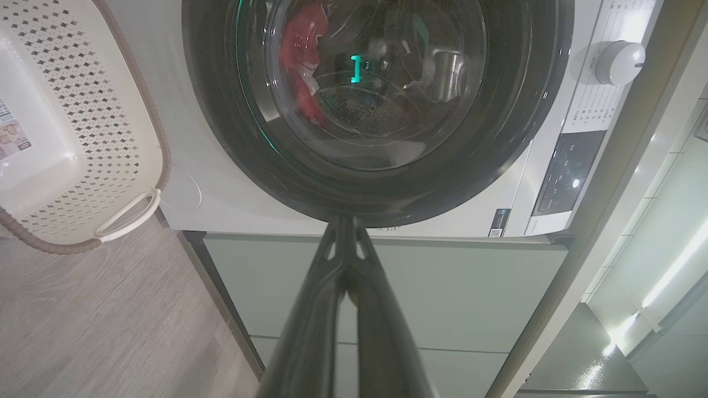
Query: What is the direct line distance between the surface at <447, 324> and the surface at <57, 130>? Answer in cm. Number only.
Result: 90.8
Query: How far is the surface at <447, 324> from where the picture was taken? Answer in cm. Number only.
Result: 73.6
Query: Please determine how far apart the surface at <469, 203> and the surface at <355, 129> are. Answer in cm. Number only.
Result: 24.7
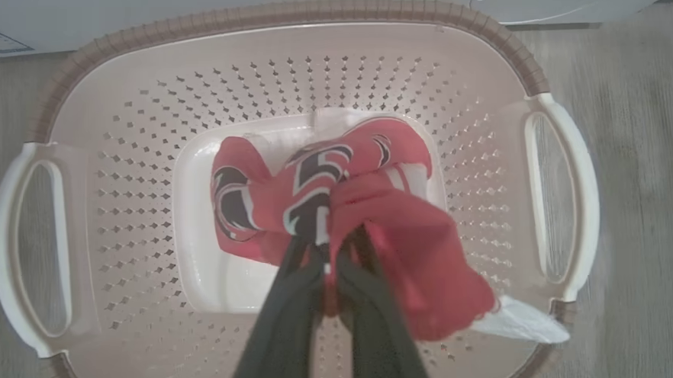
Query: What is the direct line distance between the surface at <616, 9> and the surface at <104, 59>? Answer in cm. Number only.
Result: 41.6
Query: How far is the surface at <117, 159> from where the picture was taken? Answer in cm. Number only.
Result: 29.9
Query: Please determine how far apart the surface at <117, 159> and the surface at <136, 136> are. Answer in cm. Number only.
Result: 2.4
